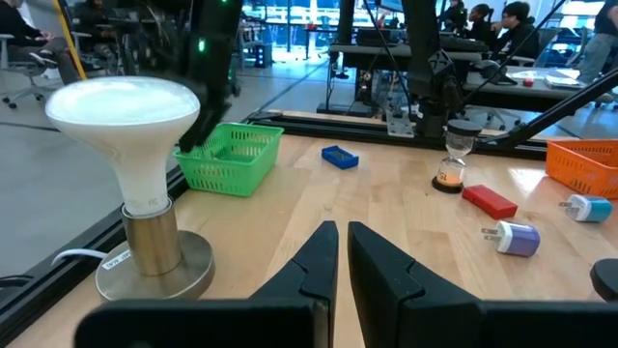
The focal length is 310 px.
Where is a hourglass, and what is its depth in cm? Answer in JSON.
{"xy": [462, 130], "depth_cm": 42.2}
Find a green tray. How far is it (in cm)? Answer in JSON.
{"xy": [226, 165], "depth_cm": 39.9}
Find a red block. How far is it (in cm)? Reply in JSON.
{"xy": [496, 206], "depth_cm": 39.8}
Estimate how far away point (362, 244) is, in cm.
8.6
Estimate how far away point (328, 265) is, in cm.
7.3
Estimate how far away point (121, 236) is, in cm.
32.7
